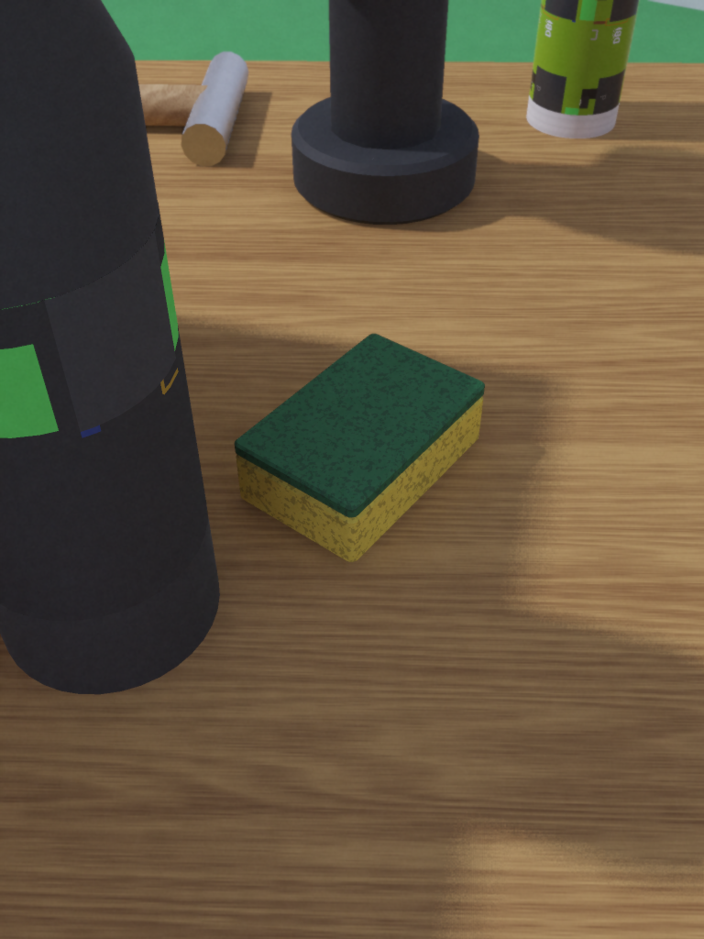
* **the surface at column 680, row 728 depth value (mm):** 299
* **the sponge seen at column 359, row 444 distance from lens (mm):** 348
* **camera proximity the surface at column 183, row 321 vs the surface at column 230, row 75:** surface at column 183, row 321
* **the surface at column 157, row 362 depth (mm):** 243
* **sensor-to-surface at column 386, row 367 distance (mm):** 381
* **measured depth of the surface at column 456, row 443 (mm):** 375
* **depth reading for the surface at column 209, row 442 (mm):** 395
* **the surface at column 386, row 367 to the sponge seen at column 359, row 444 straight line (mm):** 47
